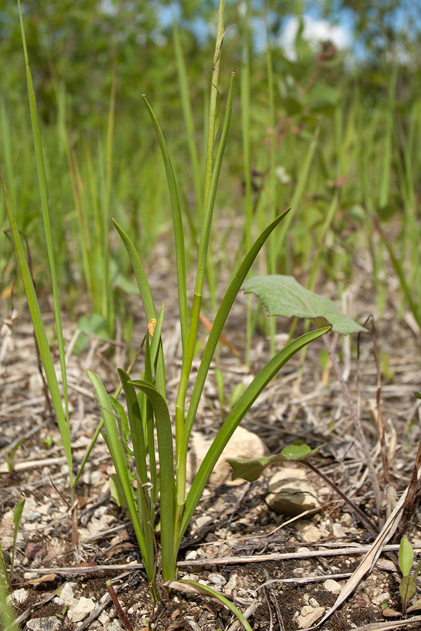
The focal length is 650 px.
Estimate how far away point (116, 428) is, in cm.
30.7
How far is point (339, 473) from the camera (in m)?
0.396
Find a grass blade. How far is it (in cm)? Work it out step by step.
Pixel: (219, 328)
Opposite edges: (177, 472), (286, 210)
Apparent size = √((286 − 177)² + (472 − 210)²) = 284 px
True size ≈ 12.9 cm
Depth = focal length × true size ÷ apparent size = 650 × 12.9 ÷ 284 = 29.5 cm
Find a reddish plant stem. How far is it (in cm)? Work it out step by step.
Pixel: (357, 427)
Opposite edges: (325, 333), (381, 517)
Apparent size = √((381 − 325)² + (517 − 333)²) = 192 px
True size ≈ 10.3 cm
Depth = focal length × true size ÷ apparent size = 650 × 10.3 ÷ 192 = 34.9 cm
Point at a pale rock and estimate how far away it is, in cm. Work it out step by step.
Pixel: (232, 450)
Opposite edges: (187, 466), (263, 443)
Apparent size = √((263 − 187)² + (466 − 443)²) = 79 px
True size ≈ 4.8 cm
Depth = focal length × true size ÷ apparent size = 650 × 4.8 ÷ 79 = 39.5 cm
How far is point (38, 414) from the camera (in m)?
0.442
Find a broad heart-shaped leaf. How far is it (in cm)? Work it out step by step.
Pixel: (298, 302)
Opposite edges: (245, 281), (365, 329)
Apparent size = √((365 − 245)² + (329 − 281)²) = 129 px
True size ≈ 6.9 cm
Depth = focal length × true size ÷ apparent size = 650 × 6.9 ÷ 129 = 34.8 cm
